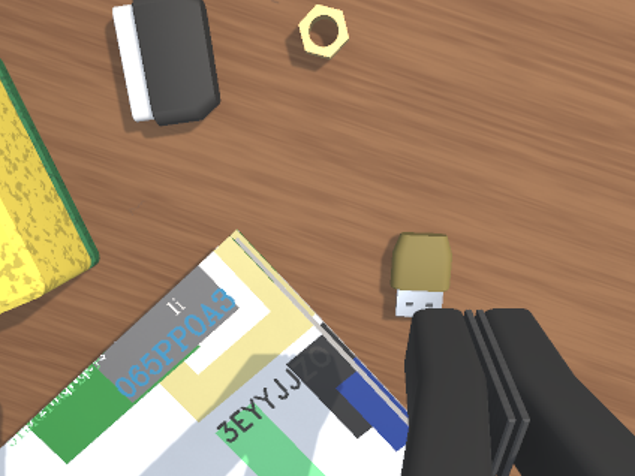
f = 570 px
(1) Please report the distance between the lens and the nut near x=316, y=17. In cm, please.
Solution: 16.5 cm.
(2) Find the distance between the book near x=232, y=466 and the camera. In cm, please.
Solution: 18.7 cm.
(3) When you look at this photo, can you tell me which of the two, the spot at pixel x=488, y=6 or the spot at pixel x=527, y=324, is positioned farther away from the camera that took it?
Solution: The spot at pixel x=488, y=6.
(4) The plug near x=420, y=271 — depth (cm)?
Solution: 17.7 cm.
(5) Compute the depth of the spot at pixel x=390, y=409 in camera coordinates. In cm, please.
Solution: 18.0 cm.
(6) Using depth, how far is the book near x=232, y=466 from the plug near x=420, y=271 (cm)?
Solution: 8.9 cm.
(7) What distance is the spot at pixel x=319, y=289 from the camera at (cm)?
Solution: 18.7 cm.
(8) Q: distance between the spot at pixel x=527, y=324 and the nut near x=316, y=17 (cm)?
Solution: 10.5 cm.
